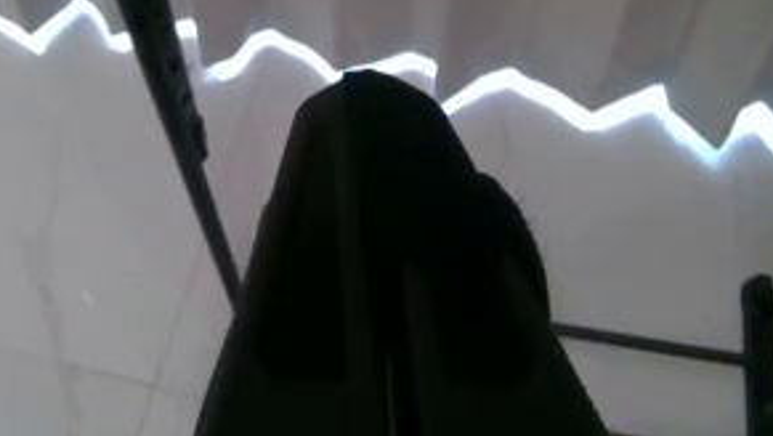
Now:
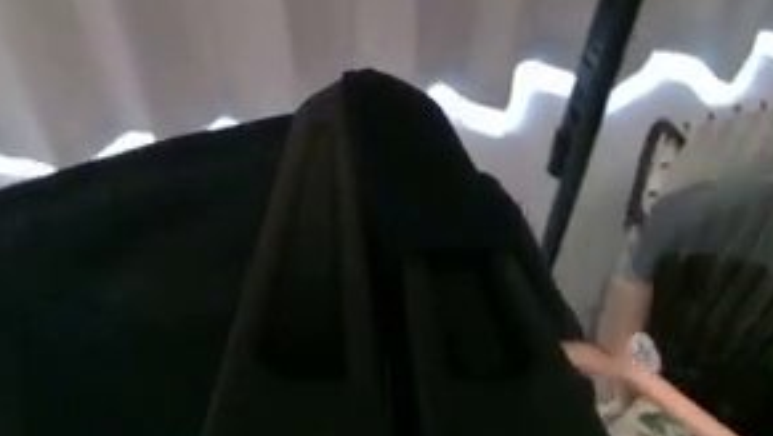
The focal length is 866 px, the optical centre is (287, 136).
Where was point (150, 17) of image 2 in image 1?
out of view
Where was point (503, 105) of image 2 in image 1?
out of view
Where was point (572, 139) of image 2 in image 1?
out of view
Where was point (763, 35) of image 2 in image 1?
out of view
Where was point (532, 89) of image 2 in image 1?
out of view
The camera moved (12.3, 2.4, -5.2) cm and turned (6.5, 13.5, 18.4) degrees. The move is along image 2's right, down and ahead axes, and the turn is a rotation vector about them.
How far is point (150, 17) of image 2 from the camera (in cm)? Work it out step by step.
Match in image 1: out of view, so can't triangulate
Estimated depth ≈ 131.9 cm
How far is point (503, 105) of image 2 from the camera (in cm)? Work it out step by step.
Match in image 1: out of view, so can't triangulate
Estimated depth ≈ 154.6 cm
